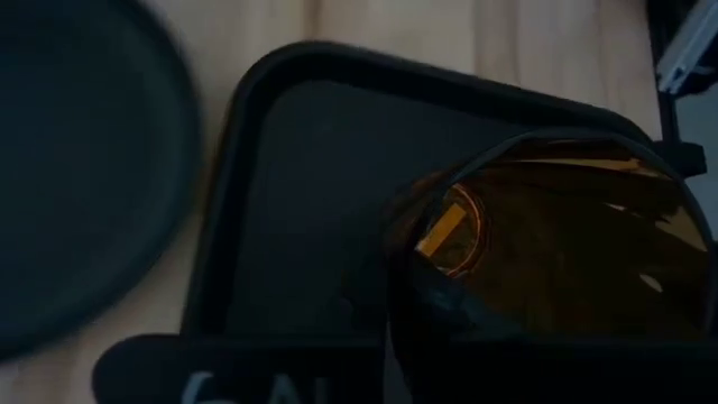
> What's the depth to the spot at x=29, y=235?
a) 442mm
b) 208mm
b
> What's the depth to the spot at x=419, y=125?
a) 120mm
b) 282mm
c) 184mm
b
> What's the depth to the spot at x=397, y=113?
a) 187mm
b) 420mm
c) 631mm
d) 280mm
d
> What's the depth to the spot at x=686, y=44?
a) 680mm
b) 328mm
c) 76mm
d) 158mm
b
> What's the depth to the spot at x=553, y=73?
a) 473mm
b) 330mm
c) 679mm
b
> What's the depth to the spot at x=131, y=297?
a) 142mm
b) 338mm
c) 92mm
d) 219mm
d
